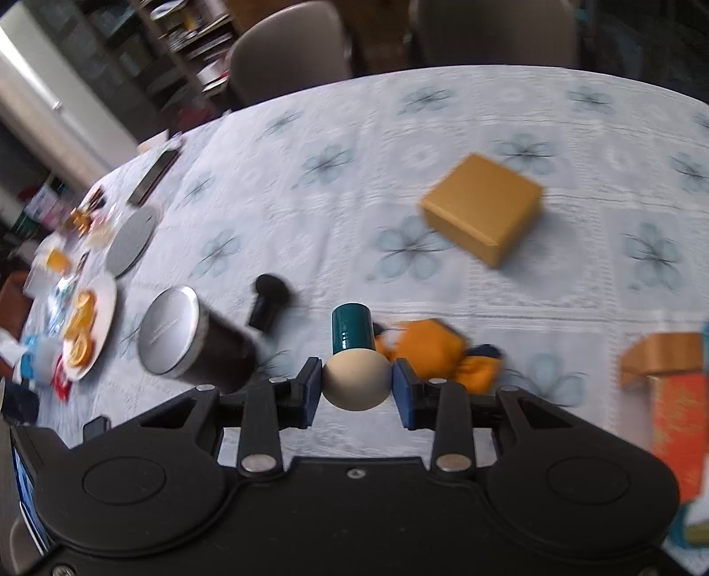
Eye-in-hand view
Which is closer to the camera if you compare point 251,78 and point 234,303?
=> That's point 234,303.
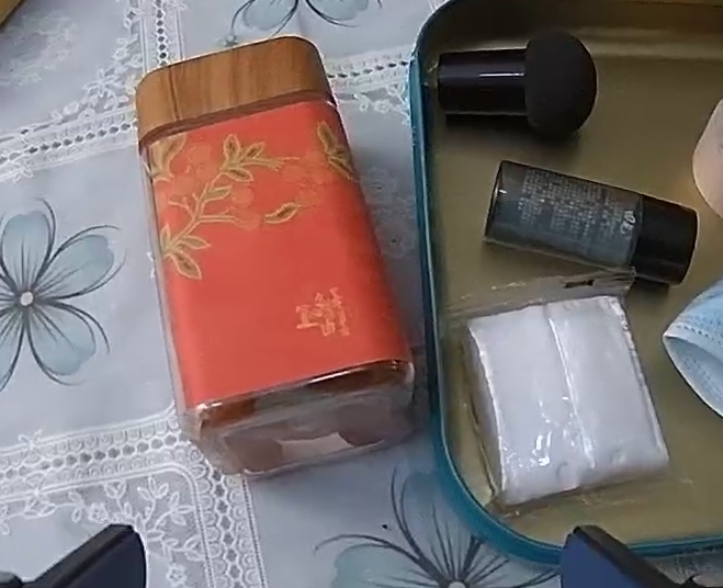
Which is closer to the camera if you compare point 692,174 and point 556,405?
=> That's point 556,405.
